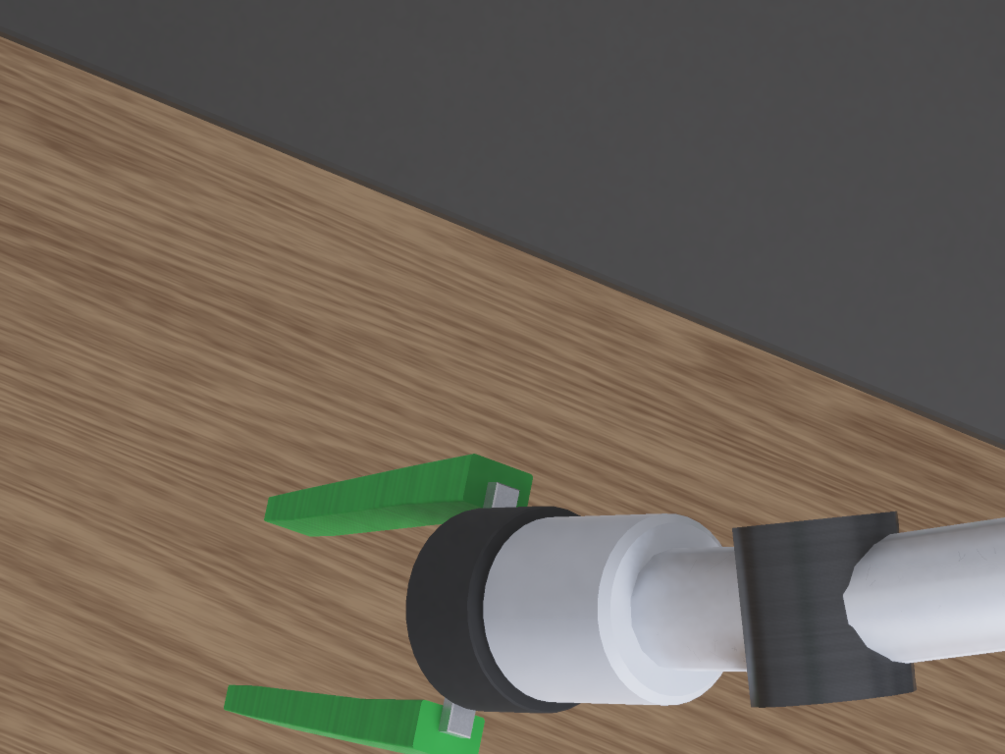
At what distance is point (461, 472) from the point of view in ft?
4.271

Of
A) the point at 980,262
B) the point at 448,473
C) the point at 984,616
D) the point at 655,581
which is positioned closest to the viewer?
the point at 984,616

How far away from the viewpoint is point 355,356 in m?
2.411

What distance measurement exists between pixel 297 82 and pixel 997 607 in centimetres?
53.9

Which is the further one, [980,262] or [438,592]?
[980,262]

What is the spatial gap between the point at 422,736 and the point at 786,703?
7.25 inches

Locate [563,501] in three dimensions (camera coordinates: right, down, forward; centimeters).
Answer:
(4.0, 8.1, 240.6)

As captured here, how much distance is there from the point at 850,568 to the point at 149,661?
1315 mm

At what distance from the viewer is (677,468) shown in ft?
7.898

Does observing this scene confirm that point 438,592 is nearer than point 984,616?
No

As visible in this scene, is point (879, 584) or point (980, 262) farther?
point (980, 262)

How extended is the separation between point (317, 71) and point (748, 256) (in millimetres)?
198

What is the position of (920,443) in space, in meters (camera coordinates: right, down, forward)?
(0.274, 0.043, 2.408)

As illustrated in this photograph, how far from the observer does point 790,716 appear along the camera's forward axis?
2.400 m

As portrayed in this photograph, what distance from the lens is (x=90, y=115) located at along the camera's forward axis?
241.8 cm

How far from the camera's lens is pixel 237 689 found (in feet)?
4.506

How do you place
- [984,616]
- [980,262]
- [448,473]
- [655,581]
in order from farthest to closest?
[980,262] → [448,473] → [655,581] → [984,616]

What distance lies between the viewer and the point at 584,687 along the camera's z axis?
4.007ft

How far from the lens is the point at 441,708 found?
1286mm

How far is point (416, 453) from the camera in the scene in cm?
240.8

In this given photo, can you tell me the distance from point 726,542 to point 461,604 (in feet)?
3.841

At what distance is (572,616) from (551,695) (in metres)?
0.047

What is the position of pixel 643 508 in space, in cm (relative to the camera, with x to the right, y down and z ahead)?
(9.2, 8.6, 240.6)
